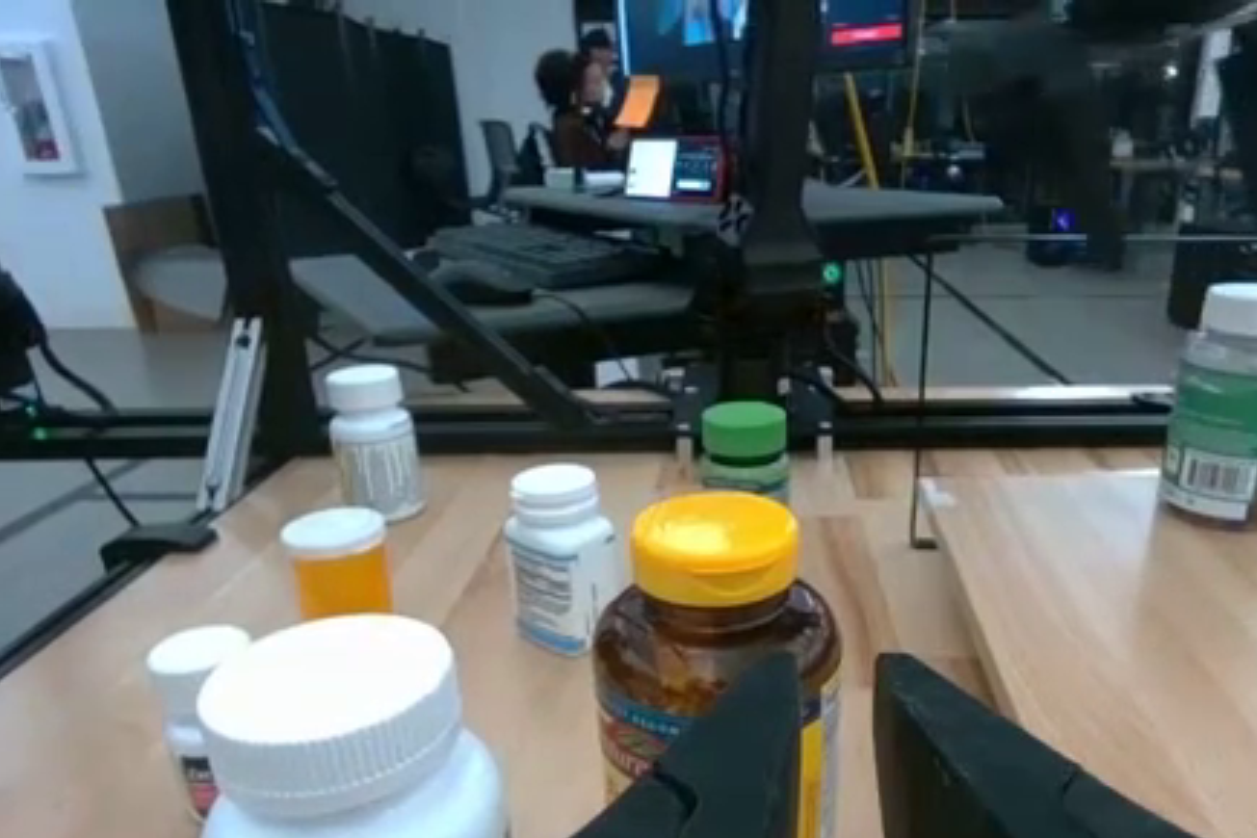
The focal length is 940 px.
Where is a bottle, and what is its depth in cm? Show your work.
Pixel: (362, 796)
Opposite edges: (212, 751), (489, 751)
Apparent size = 489 − 212 = 277 px
True size ≈ 5.8 cm
Depth = focal length × true size ÷ apparent size = 940 × 5.8 ÷ 277 = 19.7 cm
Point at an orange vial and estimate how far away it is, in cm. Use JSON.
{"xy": [336, 536], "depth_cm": 42.7}
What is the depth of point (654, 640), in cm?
25.2
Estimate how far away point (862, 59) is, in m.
1.080
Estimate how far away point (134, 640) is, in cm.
48.4
